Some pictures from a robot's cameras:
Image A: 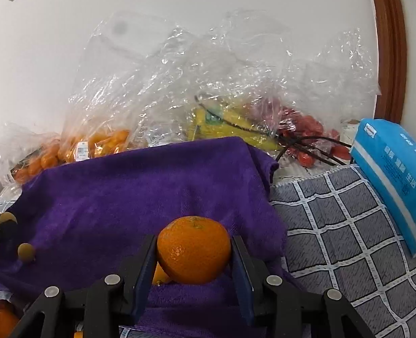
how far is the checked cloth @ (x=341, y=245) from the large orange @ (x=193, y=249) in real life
0.142m.
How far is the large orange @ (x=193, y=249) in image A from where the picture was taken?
0.095m.
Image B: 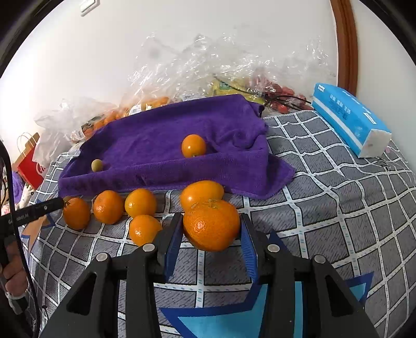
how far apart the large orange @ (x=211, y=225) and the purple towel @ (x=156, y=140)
0.221m.
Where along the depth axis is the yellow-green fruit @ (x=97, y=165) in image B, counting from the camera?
0.226m.
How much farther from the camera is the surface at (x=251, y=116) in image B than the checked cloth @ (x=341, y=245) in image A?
0.058m.
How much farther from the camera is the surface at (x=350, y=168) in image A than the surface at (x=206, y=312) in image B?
0.123m.
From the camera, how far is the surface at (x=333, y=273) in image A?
0.132m.
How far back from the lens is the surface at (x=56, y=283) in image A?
0.144m.
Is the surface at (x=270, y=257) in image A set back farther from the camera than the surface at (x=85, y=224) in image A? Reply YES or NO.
NO.
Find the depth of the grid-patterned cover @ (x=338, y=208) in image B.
0.108m.
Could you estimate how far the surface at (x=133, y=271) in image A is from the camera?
0.076m.
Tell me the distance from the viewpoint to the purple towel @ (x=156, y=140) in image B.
0.271m.
